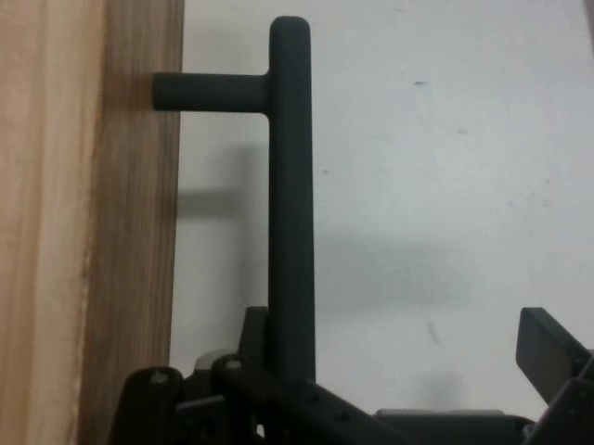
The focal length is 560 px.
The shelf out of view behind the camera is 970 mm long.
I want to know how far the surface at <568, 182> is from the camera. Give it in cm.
26.2 centimetres
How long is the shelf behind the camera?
The shelf is 970 mm long.
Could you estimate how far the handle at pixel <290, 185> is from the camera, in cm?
16.4 centimetres
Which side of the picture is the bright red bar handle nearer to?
The bar handle is nearer to the left side, but it is black or dark grey, not bright red.
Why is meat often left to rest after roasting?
Resting lets the juices settle back through the meat, so fewer run out when it is carved.
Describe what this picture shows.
A close-up view shows a dark bar handle attached to a brown panel at the left, with black gripper parts at the bottom and a pale, marked surface behind.
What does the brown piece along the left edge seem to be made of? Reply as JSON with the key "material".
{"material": "wood"}
